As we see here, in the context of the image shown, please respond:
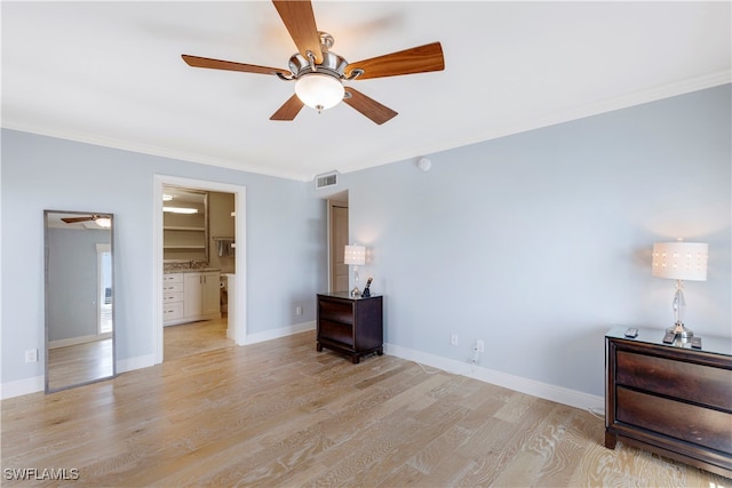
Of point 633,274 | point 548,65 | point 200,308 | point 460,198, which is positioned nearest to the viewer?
point 548,65

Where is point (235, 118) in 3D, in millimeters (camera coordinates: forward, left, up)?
(2848, 1132, 1088)

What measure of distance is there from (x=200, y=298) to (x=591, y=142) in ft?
19.9

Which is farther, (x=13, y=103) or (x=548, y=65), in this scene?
(x=13, y=103)

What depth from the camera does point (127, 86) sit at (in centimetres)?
227

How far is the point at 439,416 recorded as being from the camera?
8.30 ft

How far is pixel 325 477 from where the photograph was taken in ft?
6.10

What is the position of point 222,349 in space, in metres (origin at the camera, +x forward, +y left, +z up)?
(4.25, 1.85, -1.36)

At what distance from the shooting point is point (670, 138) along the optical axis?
2.32m

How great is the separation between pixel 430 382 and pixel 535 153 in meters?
2.32

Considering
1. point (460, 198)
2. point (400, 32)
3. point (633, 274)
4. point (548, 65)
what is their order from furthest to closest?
point (460, 198), point (633, 274), point (548, 65), point (400, 32)

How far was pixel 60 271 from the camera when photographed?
10.3 feet

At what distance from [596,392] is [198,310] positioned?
5818mm

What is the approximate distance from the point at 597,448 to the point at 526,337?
0.95 metres

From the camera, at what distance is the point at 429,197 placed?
3631 mm

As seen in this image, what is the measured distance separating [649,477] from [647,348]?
71cm

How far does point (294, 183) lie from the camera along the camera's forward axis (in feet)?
16.4

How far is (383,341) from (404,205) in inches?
66.3

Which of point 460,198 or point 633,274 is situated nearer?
point 633,274

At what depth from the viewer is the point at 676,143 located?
2.30 meters

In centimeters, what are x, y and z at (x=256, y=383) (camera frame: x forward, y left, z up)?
(315, 104, -133)

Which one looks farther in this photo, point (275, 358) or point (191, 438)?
point (275, 358)

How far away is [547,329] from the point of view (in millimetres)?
2834
